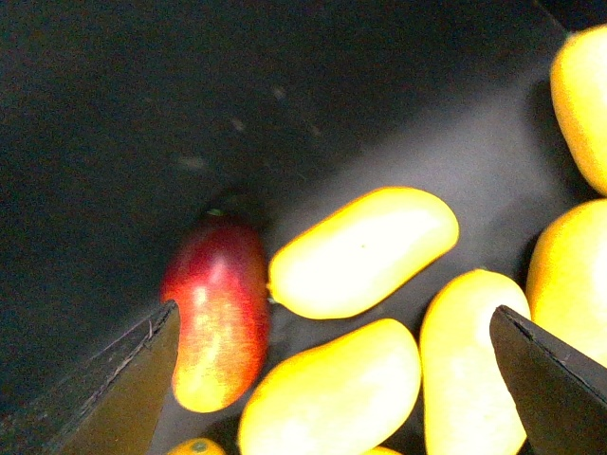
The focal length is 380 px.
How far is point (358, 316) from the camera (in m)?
0.26
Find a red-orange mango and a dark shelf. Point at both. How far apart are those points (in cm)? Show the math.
Red-orange mango: at (218, 322), depth: about 21.1 cm
Dark shelf: at (141, 115), depth: about 28.2 cm
Offset across the image: about 15.7 cm
Depth offset = 28.2 - 21.1 = 7.1 cm
Straight-line distance = sqrt(offset across the image^2 + depth offset^2) = sqrt(15.7^2 + 7.1^2) = 17.2 cm
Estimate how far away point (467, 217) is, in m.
0.26
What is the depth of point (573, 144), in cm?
24.0
